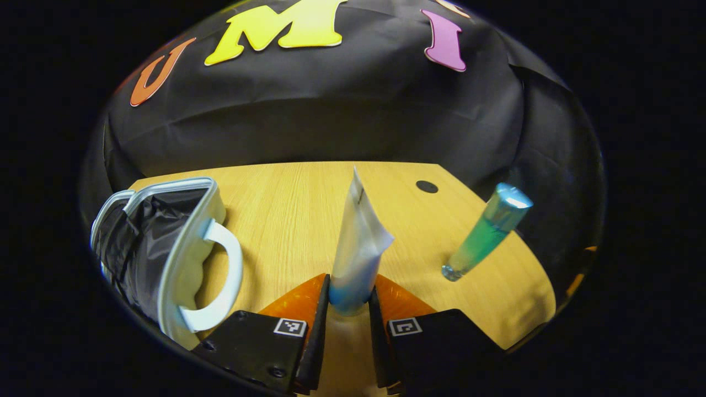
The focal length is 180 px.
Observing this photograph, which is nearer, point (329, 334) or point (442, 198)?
point (329, 334)

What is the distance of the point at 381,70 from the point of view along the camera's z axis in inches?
11.33

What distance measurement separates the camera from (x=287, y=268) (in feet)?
0.571

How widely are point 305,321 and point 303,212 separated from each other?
0.203m

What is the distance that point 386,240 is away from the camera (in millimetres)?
84

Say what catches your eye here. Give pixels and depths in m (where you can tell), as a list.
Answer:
- wooden table (287, 209): 0.262 m
- teal bottle (485, 235): 0.125 m
- open suitcase (165, 242)

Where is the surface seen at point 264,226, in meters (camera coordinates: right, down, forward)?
(-0.123, 0.040, 0.225)

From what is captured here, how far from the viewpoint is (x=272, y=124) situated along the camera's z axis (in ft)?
1.103

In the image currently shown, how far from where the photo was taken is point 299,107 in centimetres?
32.4

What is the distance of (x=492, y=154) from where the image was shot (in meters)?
0.413

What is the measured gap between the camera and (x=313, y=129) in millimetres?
369

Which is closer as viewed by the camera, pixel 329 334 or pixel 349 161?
pixel 329 334

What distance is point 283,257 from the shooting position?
186 mm

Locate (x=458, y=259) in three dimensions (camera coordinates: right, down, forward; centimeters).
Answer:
(11.8, 7.2, 16.0)

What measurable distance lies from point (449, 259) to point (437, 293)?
0.049m

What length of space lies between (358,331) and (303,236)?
146 millimetres

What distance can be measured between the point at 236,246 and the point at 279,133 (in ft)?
1.040
